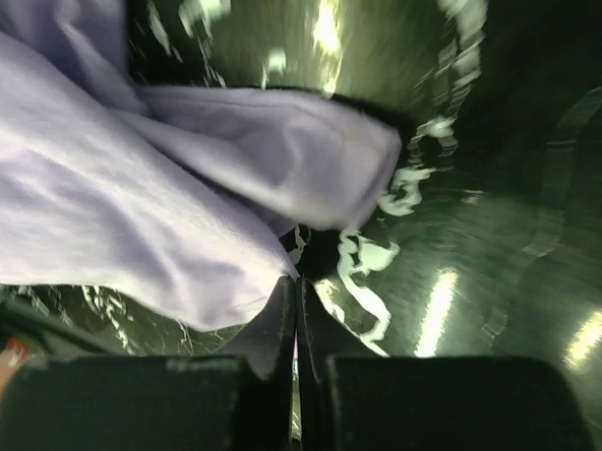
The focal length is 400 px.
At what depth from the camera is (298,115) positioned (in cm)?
13.7

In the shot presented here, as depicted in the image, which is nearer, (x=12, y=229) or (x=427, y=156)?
(x=427, y=156)

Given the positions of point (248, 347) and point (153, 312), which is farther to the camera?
point (153, 312)

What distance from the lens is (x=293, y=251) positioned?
0.182 meters

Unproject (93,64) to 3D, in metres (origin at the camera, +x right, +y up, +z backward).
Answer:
(-0.077, 0.060, -0.148)

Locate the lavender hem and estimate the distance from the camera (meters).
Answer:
(93, 209), 0.162 meters

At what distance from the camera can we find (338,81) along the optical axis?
0.420 feet

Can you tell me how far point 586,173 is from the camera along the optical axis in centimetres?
11.2

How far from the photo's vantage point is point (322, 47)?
124mm

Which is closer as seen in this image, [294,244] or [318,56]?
[318,56]

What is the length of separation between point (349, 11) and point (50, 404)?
118 mm

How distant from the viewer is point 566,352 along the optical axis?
14.9 cm

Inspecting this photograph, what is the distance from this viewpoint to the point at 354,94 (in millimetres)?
128

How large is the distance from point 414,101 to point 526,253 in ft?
0.211

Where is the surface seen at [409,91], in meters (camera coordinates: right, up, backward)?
(0.033, 0.040, -0.120)

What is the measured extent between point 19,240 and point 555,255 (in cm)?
20.8

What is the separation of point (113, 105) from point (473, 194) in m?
0.134

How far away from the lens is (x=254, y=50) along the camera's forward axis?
134 mm
